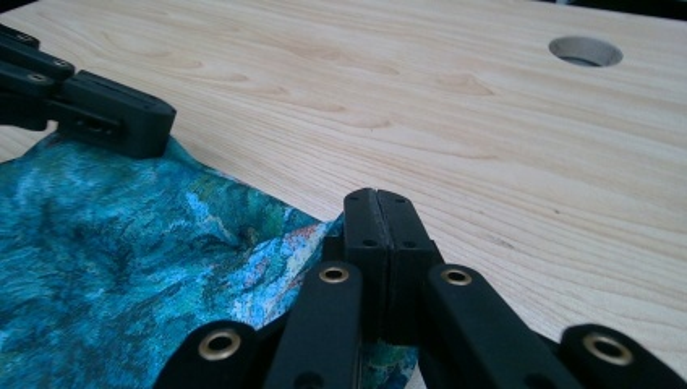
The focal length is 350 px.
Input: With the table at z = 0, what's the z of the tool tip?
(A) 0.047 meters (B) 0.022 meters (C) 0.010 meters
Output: (A)
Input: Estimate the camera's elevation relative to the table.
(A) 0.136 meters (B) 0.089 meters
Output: (A)
